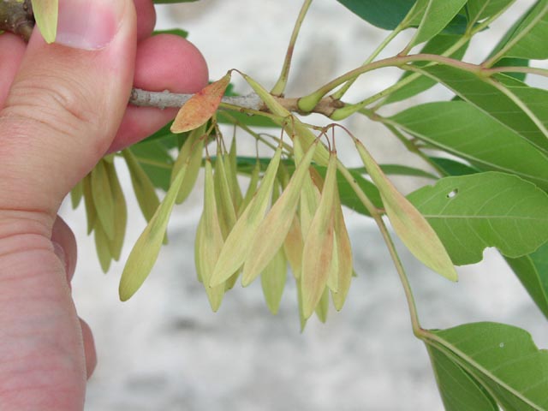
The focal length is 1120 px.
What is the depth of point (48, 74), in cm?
26.0
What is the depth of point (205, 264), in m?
0.26
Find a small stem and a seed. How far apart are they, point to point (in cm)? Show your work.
Small stem: pixel (382, 64), depth ≈ 24.0 cm
Seed: pixel (318, 244), depth ≈ 23.3 cm
Gap in the image plane ≈ 4.1 cm
Depth gap = 24.0 - 23.3 = 0.7 cm
Total distance = sqrt(gap in the image plane^2 + depth gap^2) = sqrt(4.1^2 + 0.7^2) = 4.2 cm
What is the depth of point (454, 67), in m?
0.24
